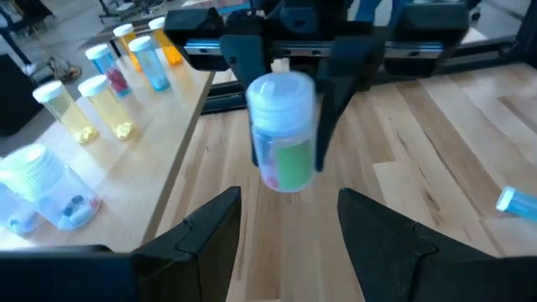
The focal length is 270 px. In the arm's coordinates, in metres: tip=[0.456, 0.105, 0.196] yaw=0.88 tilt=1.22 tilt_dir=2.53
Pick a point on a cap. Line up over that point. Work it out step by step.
Cap: at (96, 84)
Spot straight below the gripper: below the image
Gap right in the image ≈ -0.171 m
Gap up in the image ≈ 0.157 m
Image right, in the arm's axes = (cos(yaw), sin(yaw)) = (cos(0.88), sin(0.88)) = (0.637, 0.771)
Image up, in the arm's axes = (-sin(yaw), cos(yaw)) = (-0.771, 0.637)
Move = gap right × image right + gap up × image up = -0.171 × (0.637, 0.771) + 0.157 × (-0.771, 0.637) = (-0.230, -0.032) m
Goal = tip + move = (0.456, 0.105) + (-0.230, -0.032) = (0.226, 0.073) m
Distance to move = √((-0.230)² + (-0.032)²) = 0.232 m
Lined up before the move (within 0.02 m)? 0.232 ≥ 0.02, so no
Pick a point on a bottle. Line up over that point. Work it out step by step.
Bottle: at (51, 95)
Spot straight below the gripper: below the image
Gap right in the image ≈ -0.221 m
Gap up in the image ≈ 0.157 m
Image right, in the arm's axes = (cos(yaw), sin(yaw)) = (cos(0.88), sin(0.88)) = (0.637, 0.771)
Image up, in the arm's axes = (-sin(yaw), cos(yaw)) = (-0.771, 0.637)
Move = gap right × image right + gap up × image up = -0.221 × (0.637, 0.771) + 0.157 × (-0.771, 0.637) = (-0.262, -0.070) m
Goal = tip + move = (0.456, 0.105) + (-0.262, -0.070) = (0.194, 0.035) m
Distance to move = √((-0.262)² + (-0.070)²) = 0.271 m
Lined up before the move (within 0.02 m)? 0.271 ≥ 0.02, so no
